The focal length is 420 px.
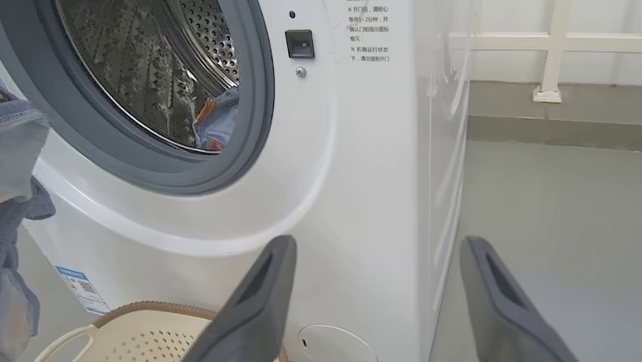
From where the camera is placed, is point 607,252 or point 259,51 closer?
point 259,51

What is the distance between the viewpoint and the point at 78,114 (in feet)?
1.643

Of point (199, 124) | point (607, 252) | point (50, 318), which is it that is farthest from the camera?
point (50, 318)

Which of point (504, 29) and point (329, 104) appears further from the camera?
point (504, 29)

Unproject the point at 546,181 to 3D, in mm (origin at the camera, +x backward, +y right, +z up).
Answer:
(-845, 484, -3)

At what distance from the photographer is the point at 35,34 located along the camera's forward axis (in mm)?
469

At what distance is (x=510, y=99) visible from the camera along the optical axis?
104.2 cm

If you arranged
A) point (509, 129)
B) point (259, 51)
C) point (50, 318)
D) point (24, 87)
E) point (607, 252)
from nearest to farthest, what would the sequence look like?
point (259, 51) → point (24, 87) → point (607, 252) → point (50, 318) → point (509, 129)

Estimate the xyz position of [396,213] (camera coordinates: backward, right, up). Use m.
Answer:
(-0.352, 0.065, -0.028)

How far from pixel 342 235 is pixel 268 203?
0.088 metres

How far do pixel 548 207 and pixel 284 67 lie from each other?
0.670m

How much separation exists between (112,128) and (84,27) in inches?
5.61

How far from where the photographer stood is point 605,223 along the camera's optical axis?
0.720 meters

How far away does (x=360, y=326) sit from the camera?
0.463 m

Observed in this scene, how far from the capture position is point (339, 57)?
0.293 metres

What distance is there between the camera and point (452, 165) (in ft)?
1.832

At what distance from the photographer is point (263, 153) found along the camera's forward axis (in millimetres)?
400

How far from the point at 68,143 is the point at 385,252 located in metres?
0.388

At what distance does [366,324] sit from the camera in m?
0.457

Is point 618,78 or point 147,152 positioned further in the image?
point 618,78

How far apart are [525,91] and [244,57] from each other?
966 millimetres

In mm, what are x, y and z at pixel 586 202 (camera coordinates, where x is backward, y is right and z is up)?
(-771, 528, -44)

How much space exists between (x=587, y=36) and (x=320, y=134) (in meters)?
0.891
